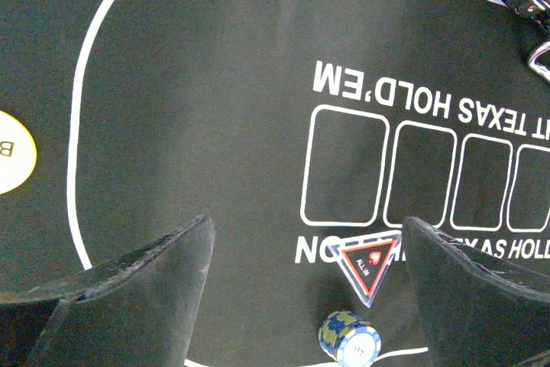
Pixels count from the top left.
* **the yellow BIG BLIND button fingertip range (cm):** 17.4
